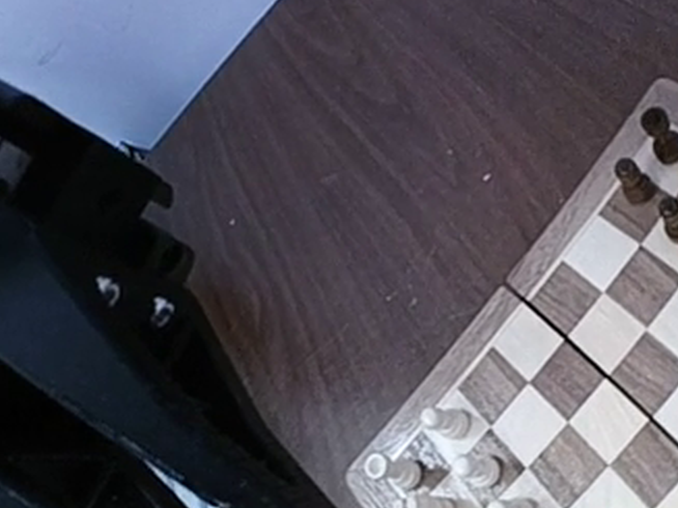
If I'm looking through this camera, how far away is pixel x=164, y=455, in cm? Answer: Around 10.8 cm
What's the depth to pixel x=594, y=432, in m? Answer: Around 0.308 m
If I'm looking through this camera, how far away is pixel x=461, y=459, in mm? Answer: Around 344 mm
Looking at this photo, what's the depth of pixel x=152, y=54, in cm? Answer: Around 74.5 cm
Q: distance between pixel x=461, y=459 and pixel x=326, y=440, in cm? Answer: Around 12.3 cm
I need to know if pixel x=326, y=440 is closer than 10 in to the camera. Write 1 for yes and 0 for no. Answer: 0
